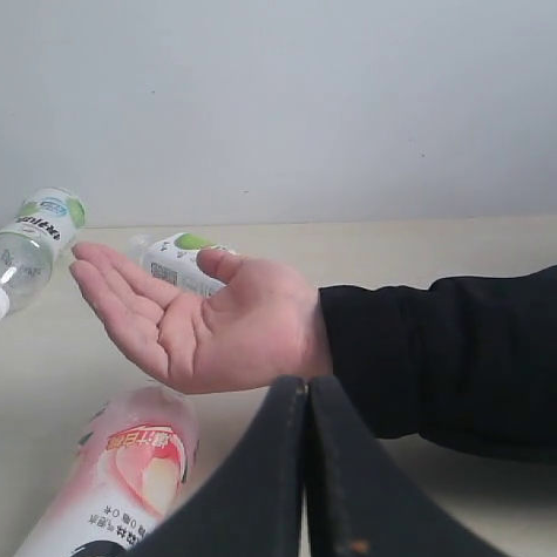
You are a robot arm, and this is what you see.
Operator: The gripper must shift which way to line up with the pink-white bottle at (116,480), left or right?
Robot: Left.
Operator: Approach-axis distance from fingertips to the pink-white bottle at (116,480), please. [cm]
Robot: About 13.6cm.
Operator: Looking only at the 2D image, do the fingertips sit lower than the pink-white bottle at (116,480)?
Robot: No.
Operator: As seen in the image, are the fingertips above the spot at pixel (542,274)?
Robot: No.
